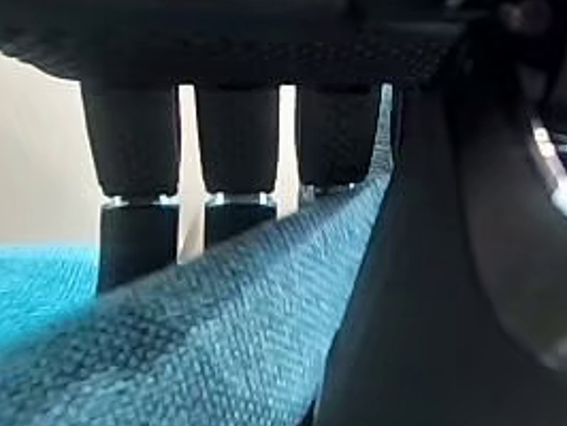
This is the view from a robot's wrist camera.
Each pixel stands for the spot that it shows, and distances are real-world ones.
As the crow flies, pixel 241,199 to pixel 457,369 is 6.0 cm.
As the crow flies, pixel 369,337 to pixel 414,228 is 1.8 cm.
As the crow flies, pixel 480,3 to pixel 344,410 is 5.9 cm.
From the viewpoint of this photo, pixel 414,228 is 7.6 cm away.
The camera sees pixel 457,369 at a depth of 7.6 cm.
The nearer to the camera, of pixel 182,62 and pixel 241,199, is pixel 182,62.
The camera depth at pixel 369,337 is 8.7 cm.
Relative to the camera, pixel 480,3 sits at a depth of 6.5 cm.
